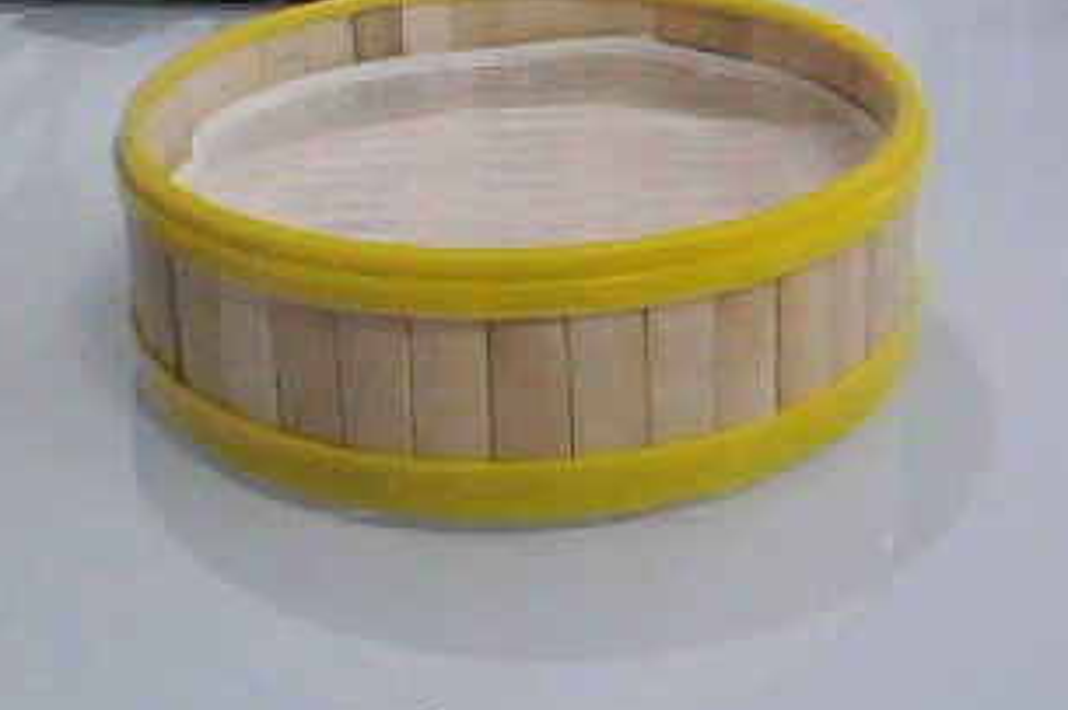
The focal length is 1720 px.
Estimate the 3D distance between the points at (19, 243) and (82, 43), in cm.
20.0
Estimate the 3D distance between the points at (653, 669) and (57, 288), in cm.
25.1
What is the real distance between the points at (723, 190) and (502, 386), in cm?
14.1
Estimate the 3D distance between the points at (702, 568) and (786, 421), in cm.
4.4
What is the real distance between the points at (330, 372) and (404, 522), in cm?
4.1
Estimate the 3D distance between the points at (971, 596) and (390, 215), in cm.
20.1
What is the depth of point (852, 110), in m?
0.518
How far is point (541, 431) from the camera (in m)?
0.392
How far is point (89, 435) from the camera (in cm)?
44.4
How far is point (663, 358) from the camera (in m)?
0.393
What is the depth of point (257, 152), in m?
0.521
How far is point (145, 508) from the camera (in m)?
0.414
